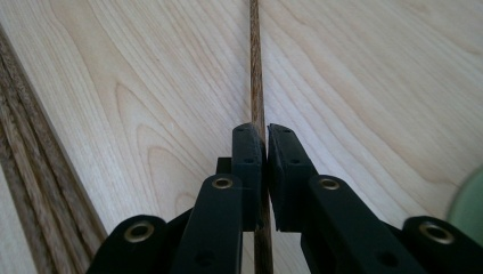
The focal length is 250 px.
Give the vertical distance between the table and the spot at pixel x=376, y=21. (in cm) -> 0.0 centimetres
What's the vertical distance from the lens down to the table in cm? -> 12.7 centimetres
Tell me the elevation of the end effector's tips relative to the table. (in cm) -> 2.1 centimetres
